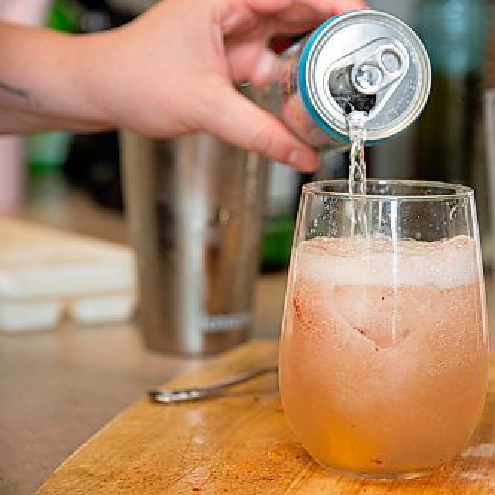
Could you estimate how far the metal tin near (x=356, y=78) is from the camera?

Maybe 781mm.

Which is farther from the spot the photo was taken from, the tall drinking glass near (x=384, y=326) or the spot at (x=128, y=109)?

It would be the spot at (x=128, y=109).

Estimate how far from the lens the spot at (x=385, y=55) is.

Approximately 786mm.

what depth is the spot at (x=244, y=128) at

Its depth is about 867mm.

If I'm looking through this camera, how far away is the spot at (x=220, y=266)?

1042mm from the camera.

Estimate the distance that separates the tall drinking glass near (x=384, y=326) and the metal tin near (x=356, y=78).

About 107mm, straight-line.

